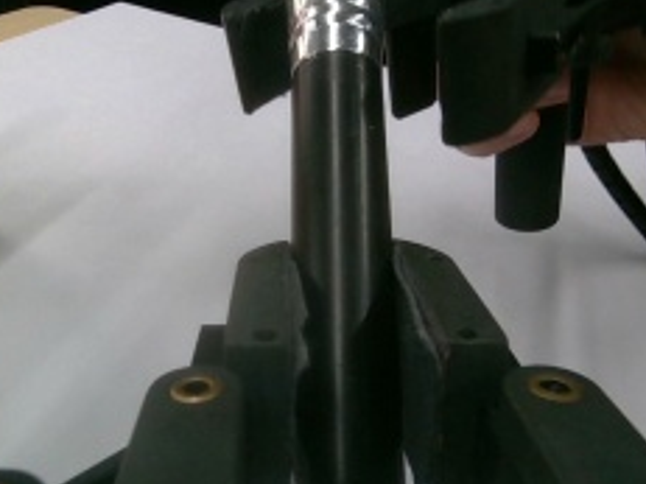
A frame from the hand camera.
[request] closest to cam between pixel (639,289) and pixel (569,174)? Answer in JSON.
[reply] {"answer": "pixel (639,289)"}
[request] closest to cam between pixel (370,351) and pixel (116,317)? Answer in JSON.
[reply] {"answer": "pixel (370,351)"}
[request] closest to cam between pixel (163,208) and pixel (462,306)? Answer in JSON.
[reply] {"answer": "pixel (462,306)"}
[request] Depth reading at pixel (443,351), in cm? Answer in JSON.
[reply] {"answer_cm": 7.2}
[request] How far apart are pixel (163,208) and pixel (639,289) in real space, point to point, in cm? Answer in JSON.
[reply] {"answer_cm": 25.2}
